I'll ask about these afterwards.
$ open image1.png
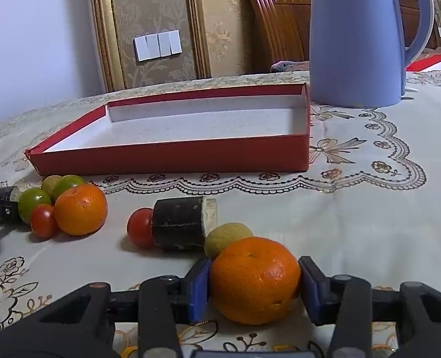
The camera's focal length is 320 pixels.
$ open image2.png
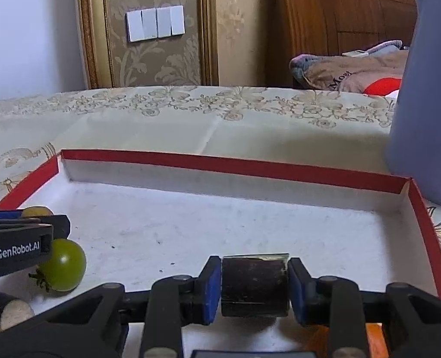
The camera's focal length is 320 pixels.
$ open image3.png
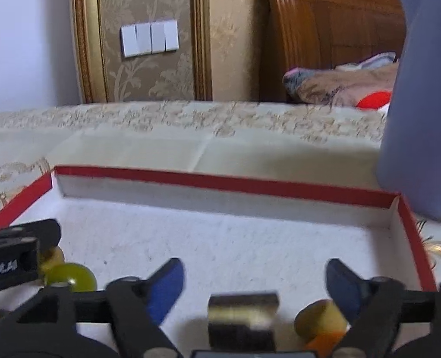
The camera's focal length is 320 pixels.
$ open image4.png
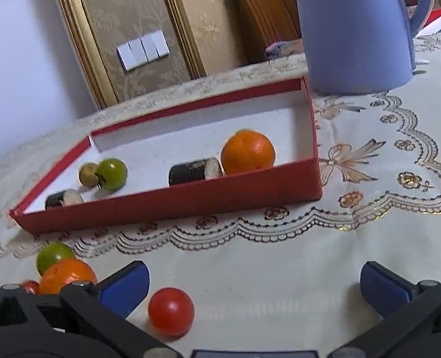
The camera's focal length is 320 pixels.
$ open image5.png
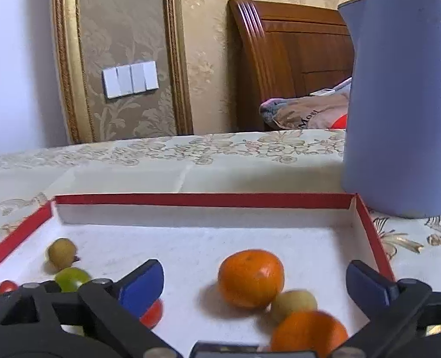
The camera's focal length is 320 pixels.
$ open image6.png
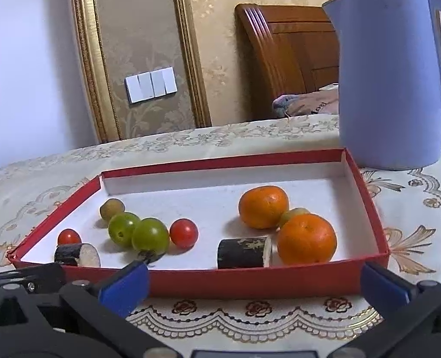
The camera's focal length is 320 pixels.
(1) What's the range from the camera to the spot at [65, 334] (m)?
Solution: I'd estimate 0.060 meters.
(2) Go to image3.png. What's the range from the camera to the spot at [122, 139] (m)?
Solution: 0.431 meters or so.
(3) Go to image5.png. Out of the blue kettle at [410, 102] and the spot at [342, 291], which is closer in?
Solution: Closer: the spot at [342, 291]
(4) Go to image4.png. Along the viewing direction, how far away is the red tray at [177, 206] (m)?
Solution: Maybe 0.244 meters.
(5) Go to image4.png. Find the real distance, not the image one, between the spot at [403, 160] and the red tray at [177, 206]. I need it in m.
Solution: That's roughly 0.178 meters.
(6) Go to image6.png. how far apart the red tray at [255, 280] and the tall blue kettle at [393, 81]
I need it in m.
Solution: Around 0.284 meters.
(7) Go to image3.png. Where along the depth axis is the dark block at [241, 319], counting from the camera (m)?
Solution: 0.123 meters from the camera.
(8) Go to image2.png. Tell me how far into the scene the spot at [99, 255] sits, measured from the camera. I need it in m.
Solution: I'd estimate 0.219 meters.
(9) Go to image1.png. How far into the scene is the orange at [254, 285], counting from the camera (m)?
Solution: Around 0.111 meters.
